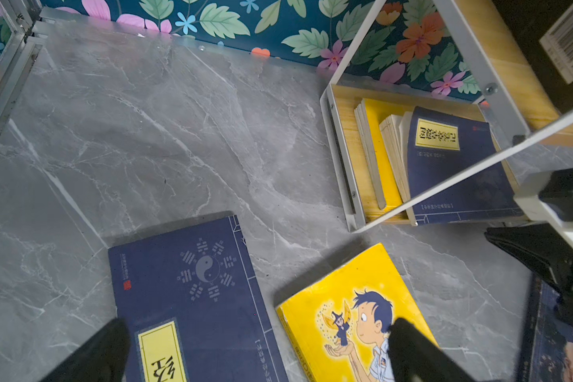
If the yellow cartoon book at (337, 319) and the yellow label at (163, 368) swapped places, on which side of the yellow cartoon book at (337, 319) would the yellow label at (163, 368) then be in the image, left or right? Right.
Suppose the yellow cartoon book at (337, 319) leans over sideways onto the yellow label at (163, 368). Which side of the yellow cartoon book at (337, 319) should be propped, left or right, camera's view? Left.
